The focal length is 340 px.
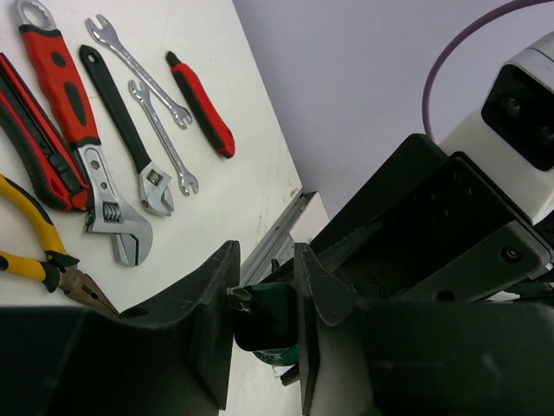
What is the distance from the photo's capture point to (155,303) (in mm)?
80

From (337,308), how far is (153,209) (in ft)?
1.068

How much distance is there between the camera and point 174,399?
6.5 centimetres

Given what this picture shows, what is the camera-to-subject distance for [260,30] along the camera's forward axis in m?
0.670

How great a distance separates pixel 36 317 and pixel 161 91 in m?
0.431

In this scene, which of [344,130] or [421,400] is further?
[344,130]

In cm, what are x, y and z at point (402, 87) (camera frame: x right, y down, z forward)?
(23.0, -23.4, 63.0)

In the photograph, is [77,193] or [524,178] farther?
[77,193]

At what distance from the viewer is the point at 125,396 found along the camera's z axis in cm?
4.7

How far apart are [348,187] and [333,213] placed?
81 mm

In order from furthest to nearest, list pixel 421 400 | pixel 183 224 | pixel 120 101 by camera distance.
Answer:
pixel 183 224 → pixel 120 101 → pixel 421 400

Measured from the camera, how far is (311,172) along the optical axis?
0.770 m

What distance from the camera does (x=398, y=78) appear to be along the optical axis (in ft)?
2.051

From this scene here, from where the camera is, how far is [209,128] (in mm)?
470

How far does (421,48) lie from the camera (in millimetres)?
592

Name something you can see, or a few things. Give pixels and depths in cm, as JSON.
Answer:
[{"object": "screwdriver", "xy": [268, 329], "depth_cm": 12.0}]

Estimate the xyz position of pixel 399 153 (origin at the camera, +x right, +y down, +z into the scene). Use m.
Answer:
(0.059, -0.029, 0.165)

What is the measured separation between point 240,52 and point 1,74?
1.396ft
